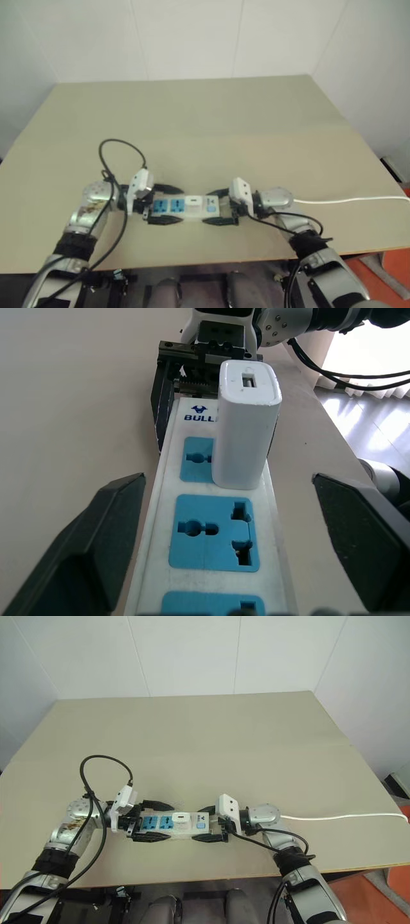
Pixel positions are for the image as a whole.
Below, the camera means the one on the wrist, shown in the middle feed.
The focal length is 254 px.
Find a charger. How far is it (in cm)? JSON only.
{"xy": [247, 423], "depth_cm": 8.7}
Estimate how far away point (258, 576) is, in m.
0.084
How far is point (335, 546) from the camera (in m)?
0.085
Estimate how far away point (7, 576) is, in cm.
11.3
